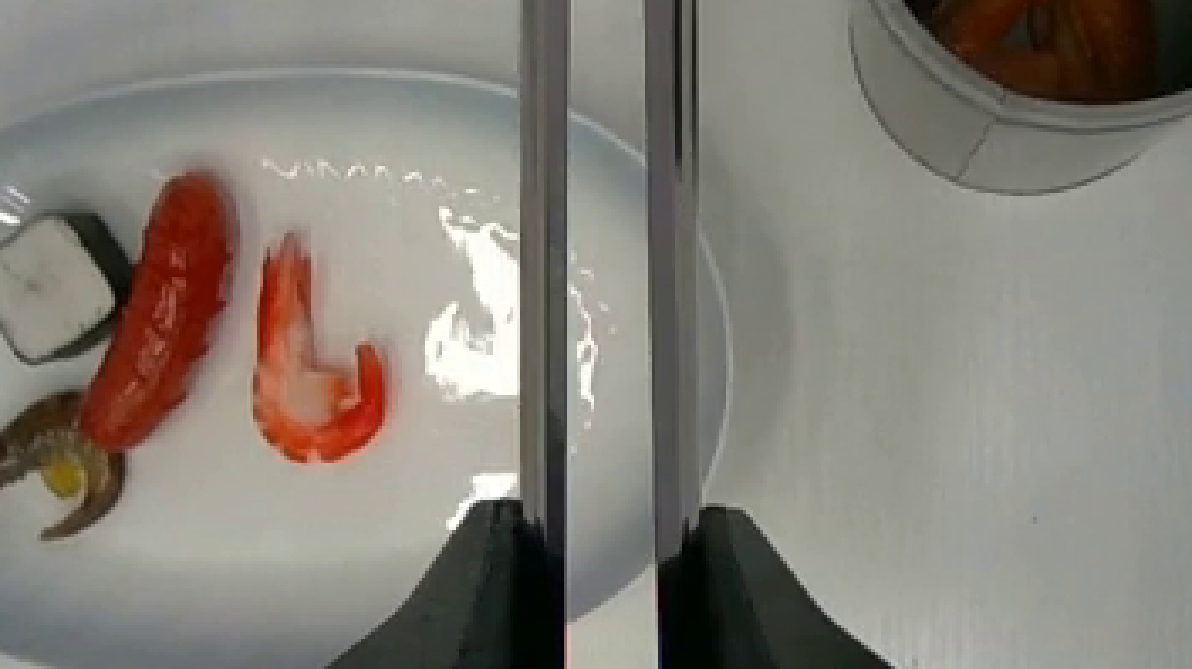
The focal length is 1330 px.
Q: Would the red sausage be on the left or right hand side of a person looking over the camera's shoulder?
A: left
Q: Which way should the white oval plate near x=238, y=565 slide to reach the nearer side edge of the photo, right or left?
A: left
Q: Turning the photo upside down by spinning it 180 degrees, on which side would the red sausage appear, left or right?
A: right
Q: Which way should the shrimp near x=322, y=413 slide to get farther from the centre of the photo, left or right?
A: left
Q: Which would use up less space in a suitcase: the red sausage or the white oval plate near x=238, y=565?
A: the red sausage
Q: Which side of the image, right or left, is farther from the white oval plate near x=238, y=565?
A: right
